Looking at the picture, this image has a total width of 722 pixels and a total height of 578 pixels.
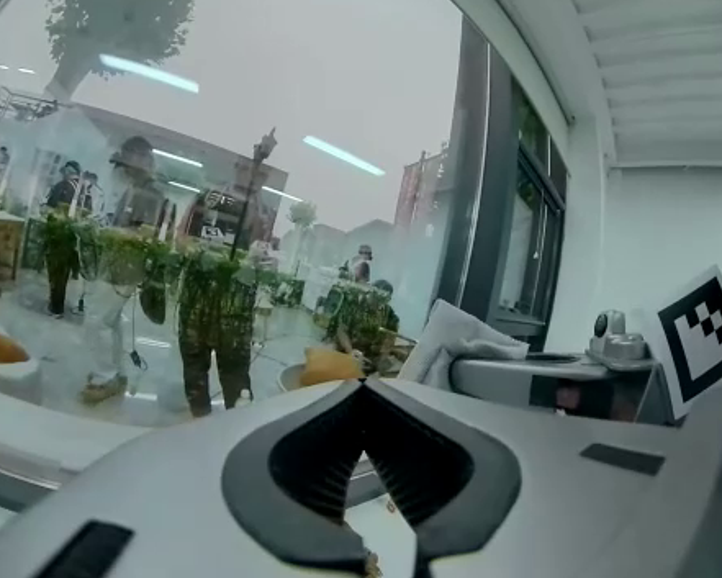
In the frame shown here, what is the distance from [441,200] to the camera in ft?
3.253

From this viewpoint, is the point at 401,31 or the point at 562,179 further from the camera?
the point at 562,179

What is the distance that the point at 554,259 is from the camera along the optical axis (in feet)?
4.516

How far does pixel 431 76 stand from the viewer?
899 mm

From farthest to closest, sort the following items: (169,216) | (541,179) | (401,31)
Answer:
(541,179)
(401,31)
(169,216)

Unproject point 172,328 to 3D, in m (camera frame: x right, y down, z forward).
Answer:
(-0.517, 0.121, 0.584)

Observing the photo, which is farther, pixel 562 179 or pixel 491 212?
pixel 562 179

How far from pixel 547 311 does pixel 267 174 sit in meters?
1.745

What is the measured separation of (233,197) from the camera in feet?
2.026

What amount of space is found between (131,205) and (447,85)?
1397 millimetres

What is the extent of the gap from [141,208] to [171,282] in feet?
0.699

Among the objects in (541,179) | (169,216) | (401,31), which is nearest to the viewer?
(169,216)

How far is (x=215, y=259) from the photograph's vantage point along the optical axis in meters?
0.617

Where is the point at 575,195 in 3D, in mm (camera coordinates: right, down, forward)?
(1478, -597, 1300)

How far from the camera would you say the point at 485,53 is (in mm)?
864

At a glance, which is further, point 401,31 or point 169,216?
point 401,31

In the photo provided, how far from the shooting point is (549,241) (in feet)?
4.402

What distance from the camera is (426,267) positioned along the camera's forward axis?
3.349ft

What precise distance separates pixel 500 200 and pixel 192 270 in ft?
3.529

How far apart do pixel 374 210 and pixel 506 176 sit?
551mm

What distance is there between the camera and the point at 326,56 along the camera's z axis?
66.1cm

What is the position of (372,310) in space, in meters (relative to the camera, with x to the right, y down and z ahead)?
(0.043, 0.079, 0.916)

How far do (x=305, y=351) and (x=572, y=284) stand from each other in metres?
1.644
